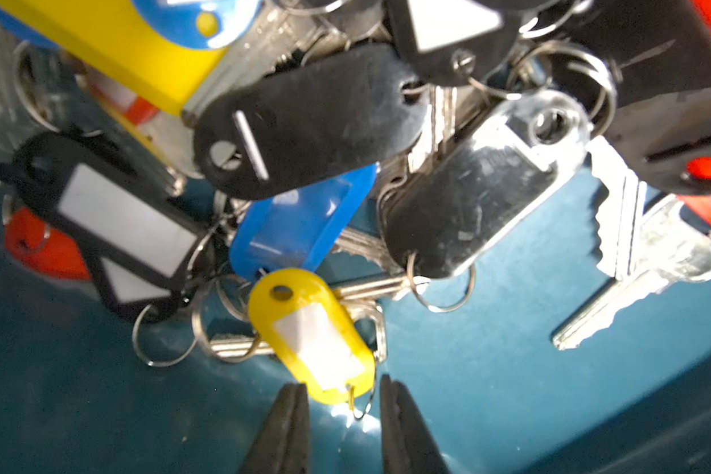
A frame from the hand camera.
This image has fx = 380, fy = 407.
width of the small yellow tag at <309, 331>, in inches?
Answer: 0.9 inches
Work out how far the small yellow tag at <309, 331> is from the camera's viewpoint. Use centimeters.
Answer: 10.1 centimeters
